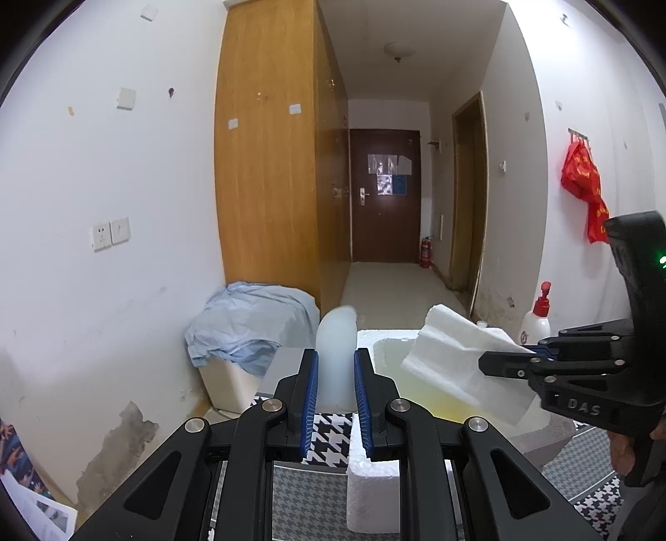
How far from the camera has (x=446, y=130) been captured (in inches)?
94.94

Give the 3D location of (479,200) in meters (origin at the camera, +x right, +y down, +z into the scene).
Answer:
(1.360, -0.831, 2.031)

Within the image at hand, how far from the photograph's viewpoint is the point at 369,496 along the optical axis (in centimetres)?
13.0

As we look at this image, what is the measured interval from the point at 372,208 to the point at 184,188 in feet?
9.774

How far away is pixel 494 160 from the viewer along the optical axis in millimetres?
1490

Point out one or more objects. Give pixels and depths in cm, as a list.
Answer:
- pale white foam tube (336, 353): 12.3 cm
- wooden wardrobe (270, 167): 120.6 cm
- box (374, 496): 12.9 cm
- cloth (458, 365): 17.8 cm

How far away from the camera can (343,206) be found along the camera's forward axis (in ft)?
8.533

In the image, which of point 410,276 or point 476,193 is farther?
point 410,276

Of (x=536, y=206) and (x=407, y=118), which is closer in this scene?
(x=536, y=206)

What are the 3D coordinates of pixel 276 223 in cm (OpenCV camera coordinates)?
(-31.2, -35.0, 131.7)

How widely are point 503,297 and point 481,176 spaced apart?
119.0cm

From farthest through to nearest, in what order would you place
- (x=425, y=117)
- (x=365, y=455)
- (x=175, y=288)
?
(x=425, y=117)
(x=175, y=288)
(x=365, y=455)

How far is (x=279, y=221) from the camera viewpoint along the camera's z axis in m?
1.312

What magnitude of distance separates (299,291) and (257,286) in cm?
25.1

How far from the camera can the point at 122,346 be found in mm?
678

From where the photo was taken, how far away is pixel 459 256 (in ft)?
8.555

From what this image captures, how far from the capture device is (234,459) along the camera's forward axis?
55 mm

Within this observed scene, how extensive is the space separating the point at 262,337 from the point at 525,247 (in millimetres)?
1557
